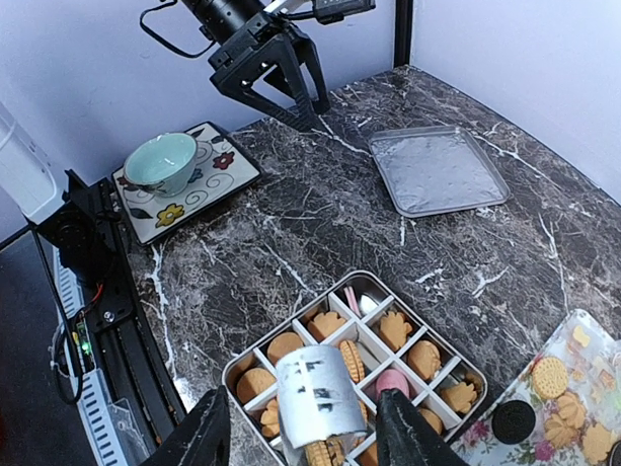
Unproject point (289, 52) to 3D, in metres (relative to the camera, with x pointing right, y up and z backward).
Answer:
(-0.015, 0.134, -0.233)

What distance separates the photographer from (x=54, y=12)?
1.111ft

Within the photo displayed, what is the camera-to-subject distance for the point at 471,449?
271 mm

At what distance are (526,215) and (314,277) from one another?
32.3cm

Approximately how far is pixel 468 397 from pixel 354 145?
416mm

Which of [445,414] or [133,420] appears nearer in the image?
[445,414]

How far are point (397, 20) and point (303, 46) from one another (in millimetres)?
521

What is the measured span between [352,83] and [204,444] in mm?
727

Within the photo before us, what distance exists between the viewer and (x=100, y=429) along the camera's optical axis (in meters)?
0.299

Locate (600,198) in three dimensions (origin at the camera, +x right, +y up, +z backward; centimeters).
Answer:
(49.7, 5.8, -45.0)

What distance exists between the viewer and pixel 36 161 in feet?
0.903

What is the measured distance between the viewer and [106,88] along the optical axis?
0.469 meters

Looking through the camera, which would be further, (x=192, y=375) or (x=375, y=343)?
(x=192, y=375)

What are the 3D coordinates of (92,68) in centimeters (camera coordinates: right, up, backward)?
(-34.5, 26.1, -43.3)

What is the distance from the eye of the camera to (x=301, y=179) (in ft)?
1.688

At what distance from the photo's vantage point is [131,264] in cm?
44.0

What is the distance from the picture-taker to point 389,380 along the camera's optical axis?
290 millimetres

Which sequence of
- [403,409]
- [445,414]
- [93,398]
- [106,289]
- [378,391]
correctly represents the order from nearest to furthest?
[403,409] < [445,414] < [378,391] < [93,398] < [106,289]

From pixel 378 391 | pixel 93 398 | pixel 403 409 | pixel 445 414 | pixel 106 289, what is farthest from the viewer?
pixel 106 289

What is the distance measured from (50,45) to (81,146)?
19.1cm

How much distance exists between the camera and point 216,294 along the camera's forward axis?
405 mm

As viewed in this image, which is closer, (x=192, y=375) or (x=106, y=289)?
(x=192, y=375)

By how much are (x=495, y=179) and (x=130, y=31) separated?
2.034 feet
